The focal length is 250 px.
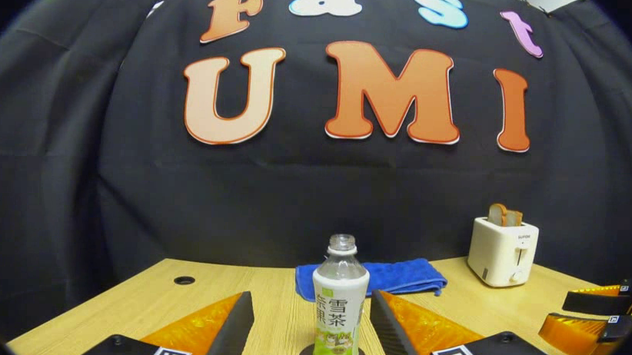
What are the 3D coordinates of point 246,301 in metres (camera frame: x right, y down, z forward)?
(-0.041, 0.084, 0.124)

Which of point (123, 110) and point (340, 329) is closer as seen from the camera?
point (340, 329)

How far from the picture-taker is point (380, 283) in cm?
48.0

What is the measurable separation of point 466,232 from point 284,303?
0.51 meters

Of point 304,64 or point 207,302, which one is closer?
point 207,302

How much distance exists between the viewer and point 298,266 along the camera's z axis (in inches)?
22.44

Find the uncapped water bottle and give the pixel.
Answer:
(340, 305)

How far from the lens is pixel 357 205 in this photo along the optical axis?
1.842 ft

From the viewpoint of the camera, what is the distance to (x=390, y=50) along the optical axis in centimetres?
53.8

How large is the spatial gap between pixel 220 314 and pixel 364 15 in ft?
2.58

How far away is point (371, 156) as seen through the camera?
1.804ft

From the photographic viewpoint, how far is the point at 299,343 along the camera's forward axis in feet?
0.94

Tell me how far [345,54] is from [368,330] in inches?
26.33

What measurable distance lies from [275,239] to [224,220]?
140mm

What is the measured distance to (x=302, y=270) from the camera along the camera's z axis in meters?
0.55

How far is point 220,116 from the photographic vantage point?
22.30 inches

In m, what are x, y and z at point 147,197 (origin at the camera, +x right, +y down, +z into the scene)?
(-0.481, 0.057, 0.572)

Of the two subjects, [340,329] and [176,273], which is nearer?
[340,329]
